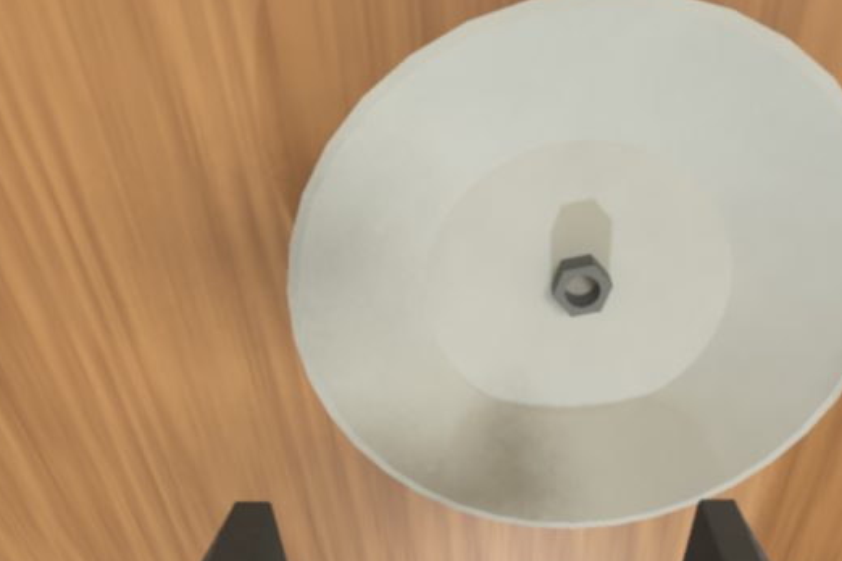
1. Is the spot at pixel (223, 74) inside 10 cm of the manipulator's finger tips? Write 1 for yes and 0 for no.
0
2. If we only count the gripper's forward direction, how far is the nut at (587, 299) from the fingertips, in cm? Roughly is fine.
10 cm
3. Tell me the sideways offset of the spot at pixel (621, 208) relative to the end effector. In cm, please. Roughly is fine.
right: 4 cm
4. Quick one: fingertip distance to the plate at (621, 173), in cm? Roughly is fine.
12 cm
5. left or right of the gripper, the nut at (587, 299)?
right
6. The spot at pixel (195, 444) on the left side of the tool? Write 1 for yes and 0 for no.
1
